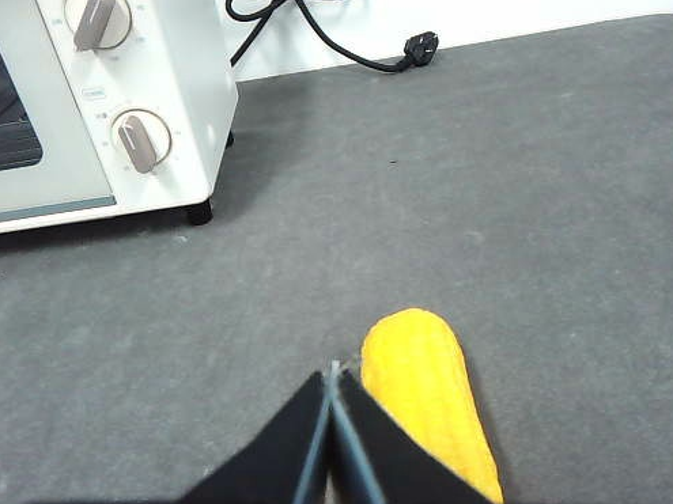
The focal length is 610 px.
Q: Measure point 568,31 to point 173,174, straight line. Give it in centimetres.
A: Roughly 53.0 centimetres in a straight line.
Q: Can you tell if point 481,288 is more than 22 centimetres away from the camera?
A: yes
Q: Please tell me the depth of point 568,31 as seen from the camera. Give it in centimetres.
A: That's 71.8 centimetres.
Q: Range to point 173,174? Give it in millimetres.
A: Maybe 404 millimetres.
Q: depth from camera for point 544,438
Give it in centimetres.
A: I'd say 25.3 centimetres.
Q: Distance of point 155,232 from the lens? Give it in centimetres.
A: Roughly 44.4 centimetres.
